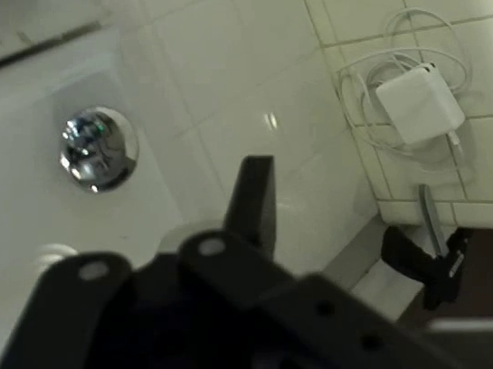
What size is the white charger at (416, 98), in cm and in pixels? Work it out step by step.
True size ≈ 8.1 cm
Opposite edges: (403, 73), (437, 136)
Size in pixels = √((437 − 403)² + (136 − 73)²) = 72 px
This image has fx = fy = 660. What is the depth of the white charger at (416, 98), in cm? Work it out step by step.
Distance from the camera = focal length × true size ÷ size in pixels = 660 × 8.1 ÷ 72 = 74.2 cm
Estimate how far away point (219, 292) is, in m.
0.10
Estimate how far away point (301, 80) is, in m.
0.80
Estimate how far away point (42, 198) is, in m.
0.24
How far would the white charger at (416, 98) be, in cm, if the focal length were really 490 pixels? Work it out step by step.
Distance from the camera = focal length × true size ÷ size in pixels = 490 × 8.1 ÷ 72 = 55.1 cm
